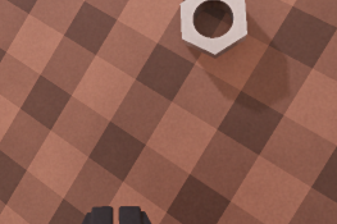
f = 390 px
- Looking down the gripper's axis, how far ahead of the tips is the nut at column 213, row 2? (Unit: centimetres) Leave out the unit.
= 3.2
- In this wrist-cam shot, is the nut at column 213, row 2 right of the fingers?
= yes
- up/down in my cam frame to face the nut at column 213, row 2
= up
